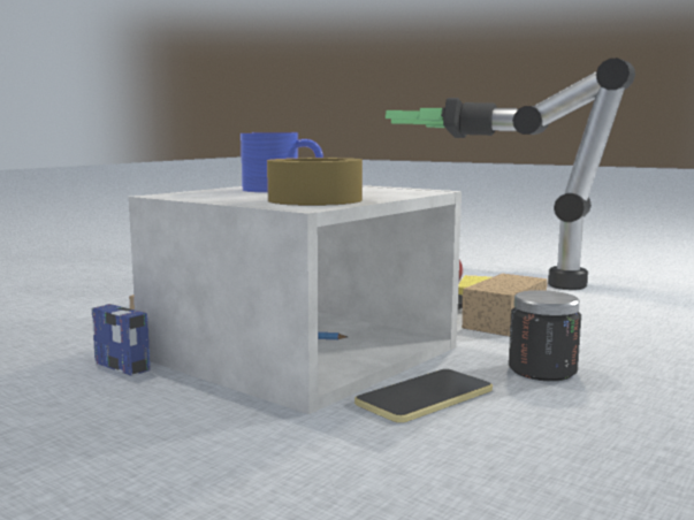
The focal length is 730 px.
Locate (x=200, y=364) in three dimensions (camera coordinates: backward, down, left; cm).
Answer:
(-87.5, 12.7, 17.8)

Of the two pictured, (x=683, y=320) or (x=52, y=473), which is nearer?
(x=52, y=473)

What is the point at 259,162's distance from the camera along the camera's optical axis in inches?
37.94

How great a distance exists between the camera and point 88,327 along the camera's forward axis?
1.100m

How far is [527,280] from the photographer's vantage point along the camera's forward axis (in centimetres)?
115.9

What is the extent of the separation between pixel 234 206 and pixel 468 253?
104.4cm

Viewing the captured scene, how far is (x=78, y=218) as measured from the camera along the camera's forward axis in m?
2.433

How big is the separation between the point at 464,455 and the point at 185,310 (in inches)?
15.04

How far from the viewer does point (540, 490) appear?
61.9 cm

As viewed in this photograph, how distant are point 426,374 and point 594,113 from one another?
2.231 feet

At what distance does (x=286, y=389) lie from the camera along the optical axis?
0.790m

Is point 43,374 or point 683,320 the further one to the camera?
point 683,320

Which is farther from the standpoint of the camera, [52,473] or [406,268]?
[406,268]

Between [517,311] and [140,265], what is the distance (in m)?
0.475

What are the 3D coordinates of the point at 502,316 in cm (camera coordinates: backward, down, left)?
(-106.9, 8.3, -22.5)

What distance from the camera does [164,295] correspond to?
0.901 metres

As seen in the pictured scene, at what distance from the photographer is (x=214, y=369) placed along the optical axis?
2.822 ft
